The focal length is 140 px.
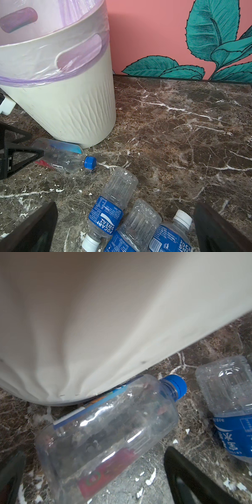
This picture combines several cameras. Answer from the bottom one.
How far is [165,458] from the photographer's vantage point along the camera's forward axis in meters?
0.104

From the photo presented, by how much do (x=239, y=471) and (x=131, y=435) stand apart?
215 mm

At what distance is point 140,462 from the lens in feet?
0.621

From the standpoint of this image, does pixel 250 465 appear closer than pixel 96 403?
No

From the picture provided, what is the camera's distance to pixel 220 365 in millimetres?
234

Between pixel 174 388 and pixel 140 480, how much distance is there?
11.2 cm

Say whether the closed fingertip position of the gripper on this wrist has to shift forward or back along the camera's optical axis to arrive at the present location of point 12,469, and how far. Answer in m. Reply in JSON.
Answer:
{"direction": "back", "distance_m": 0.025}

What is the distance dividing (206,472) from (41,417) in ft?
0.760

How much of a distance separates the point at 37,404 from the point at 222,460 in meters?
0.272

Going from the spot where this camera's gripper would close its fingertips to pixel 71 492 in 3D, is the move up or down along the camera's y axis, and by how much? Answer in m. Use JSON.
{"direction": "down", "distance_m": 0.031}

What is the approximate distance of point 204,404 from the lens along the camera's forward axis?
0.894 feet

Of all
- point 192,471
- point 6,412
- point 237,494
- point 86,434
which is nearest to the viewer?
point 192,471

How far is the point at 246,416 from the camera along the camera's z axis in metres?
0.218

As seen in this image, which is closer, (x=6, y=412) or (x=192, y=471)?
(x=192, y=471)

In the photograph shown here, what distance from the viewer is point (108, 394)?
0.138 m

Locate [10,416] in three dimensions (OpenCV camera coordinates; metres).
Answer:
(-0.128, 0.041, 0.135)

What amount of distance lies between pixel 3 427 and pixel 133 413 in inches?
5.47

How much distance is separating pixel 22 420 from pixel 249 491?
321 mm

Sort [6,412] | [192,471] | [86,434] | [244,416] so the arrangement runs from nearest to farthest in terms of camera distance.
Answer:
[192,471] → [86,434] → [6,412] → [244,416]

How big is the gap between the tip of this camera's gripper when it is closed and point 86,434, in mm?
23

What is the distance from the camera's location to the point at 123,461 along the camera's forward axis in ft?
0.412

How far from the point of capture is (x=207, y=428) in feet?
0.846

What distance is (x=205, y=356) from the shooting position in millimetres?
317

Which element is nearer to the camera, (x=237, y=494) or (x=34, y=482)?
(x=34, y=482)

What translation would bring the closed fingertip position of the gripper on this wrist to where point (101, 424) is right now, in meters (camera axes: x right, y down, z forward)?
(0.001, -0.011, 0.029)

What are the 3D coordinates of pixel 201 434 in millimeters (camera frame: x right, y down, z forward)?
(108, 79, 247)

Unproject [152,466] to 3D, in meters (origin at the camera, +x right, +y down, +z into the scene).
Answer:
(0.030, 0.104, 0.194)
